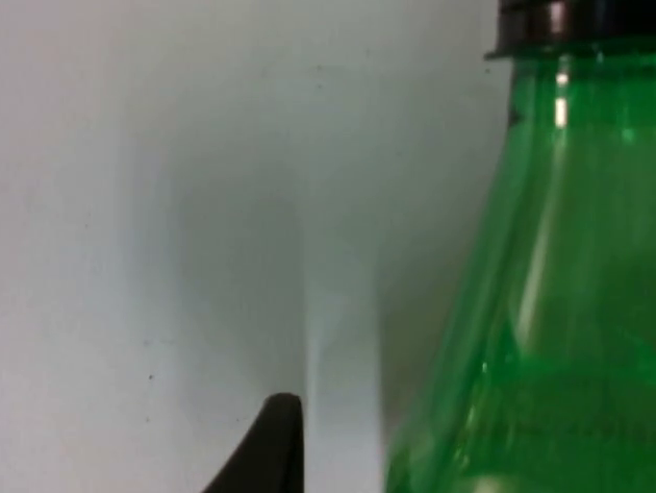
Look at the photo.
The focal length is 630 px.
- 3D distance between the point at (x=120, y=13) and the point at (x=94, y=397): 79 mm
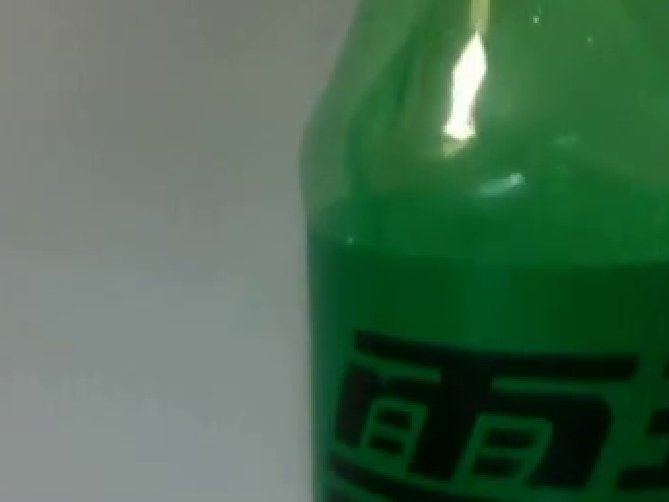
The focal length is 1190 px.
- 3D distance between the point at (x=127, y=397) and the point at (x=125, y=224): 28 mm
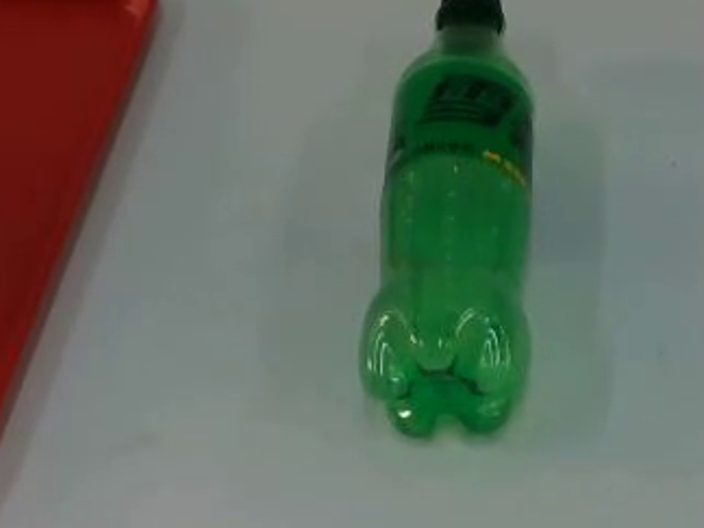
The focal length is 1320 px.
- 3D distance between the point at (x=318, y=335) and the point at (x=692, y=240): 160 mm
